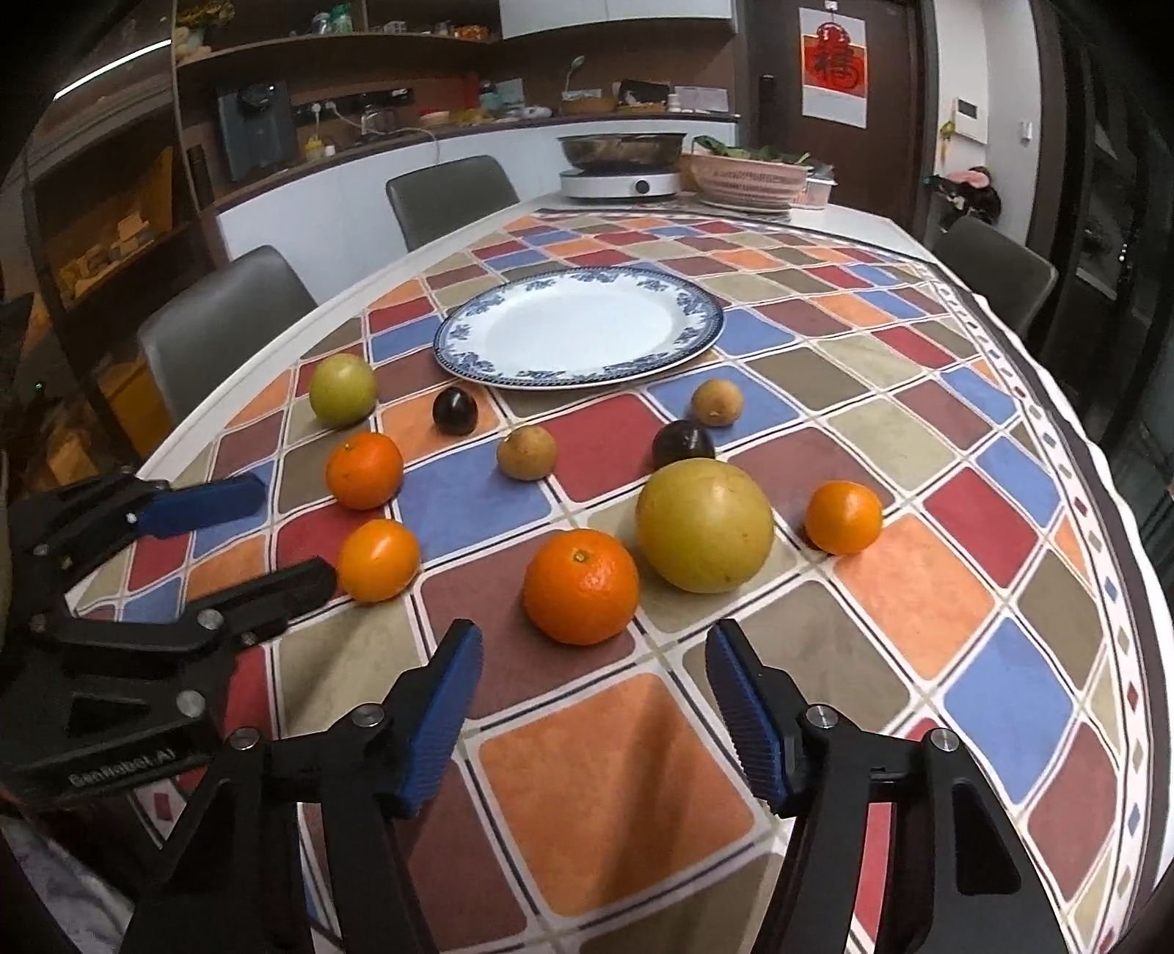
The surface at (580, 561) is 33 mm above the table.
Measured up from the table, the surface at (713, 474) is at 45 mm.
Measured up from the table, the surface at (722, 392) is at 22 mm.
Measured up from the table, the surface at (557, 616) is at 22 mm.
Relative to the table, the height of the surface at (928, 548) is 0 mm.
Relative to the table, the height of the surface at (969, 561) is 0 mm.
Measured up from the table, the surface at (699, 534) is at 37 mm.
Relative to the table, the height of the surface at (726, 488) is 44 mm.
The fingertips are 30 mm off the table.
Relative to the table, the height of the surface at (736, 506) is 42 mm.
